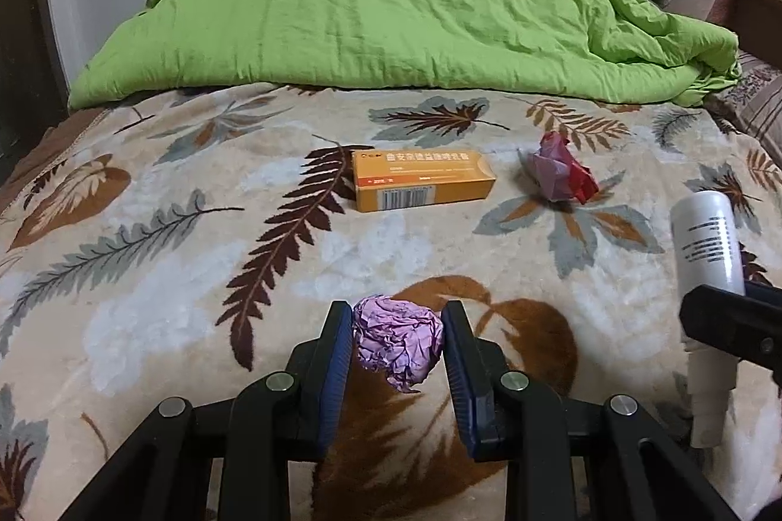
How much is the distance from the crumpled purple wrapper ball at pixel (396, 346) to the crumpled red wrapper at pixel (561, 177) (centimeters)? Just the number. 20.5
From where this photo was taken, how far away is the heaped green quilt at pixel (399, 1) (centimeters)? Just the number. 48.6
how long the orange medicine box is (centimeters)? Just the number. 10.6
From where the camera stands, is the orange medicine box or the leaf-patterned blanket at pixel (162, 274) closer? leaf-patterned blanket
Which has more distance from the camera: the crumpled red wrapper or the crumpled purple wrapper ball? crumpled red wrapper
